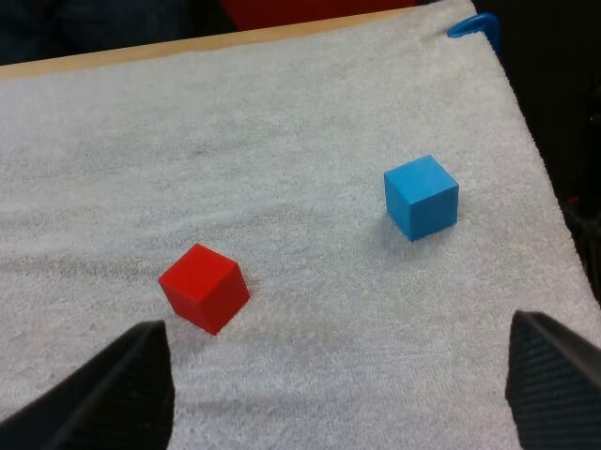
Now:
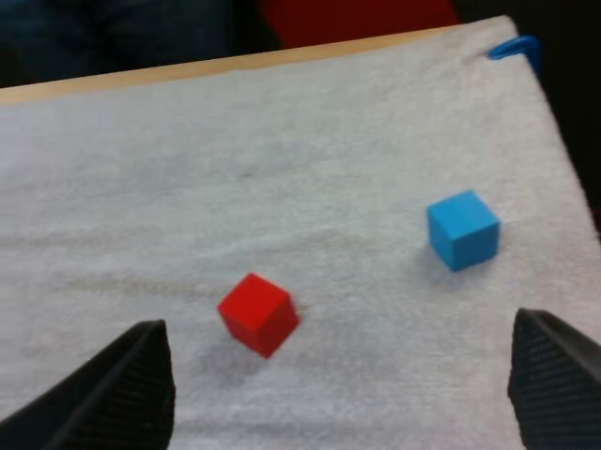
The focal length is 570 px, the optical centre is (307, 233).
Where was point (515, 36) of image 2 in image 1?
[474, 14]
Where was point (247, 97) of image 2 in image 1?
[200, 78]
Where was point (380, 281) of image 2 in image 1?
[336, 253]
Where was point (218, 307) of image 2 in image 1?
[160, 281]
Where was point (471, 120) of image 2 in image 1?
[430, 94]
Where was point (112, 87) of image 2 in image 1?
[59, 71]
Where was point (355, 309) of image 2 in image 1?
[309, 281]
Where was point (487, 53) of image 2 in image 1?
[447, 32]
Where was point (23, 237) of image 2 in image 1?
out of view
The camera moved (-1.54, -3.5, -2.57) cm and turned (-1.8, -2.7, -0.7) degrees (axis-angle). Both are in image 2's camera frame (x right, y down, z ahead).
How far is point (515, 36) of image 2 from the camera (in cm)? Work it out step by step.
In image 1: (474, 14)
Lens distortion: small
With the camera's turn undone = (474, 14) rotated by (1.8, 2.7, 0.7) degrees = (509, -8)
Parallax in y = -8 - 36 = -44 px
Pixels from centre = -8 - 233 = -241 px
Depth = (focal length · move down - pixels from centre · move ahead) / parallax = (570 · (-3.5) - (-241) · (-2.57)) / (-44) = (-1995 - 619.37) / (-44) = -2614.37 / (-44) = 59.4 cm
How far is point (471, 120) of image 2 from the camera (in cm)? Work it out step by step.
In image 1: (430, 94)
Lens distortion: small
With the camera's turn undone = (430, 94) rotated by (1.8, 2.7, 0.7) degrees = (461, 75)
Parallax in y = 75 - 120 = -45 px
Pixels from centre = 75 - 233 = -158 px
Depth = (focal length · move down - pixels from centre · move ahead) / parallax = (570 · (-3.5) - (-158) · (-2.57)) / (-45) = (-1995 - 406.06) / (-45) = -2401.06 / (-45) = 53.4 cm
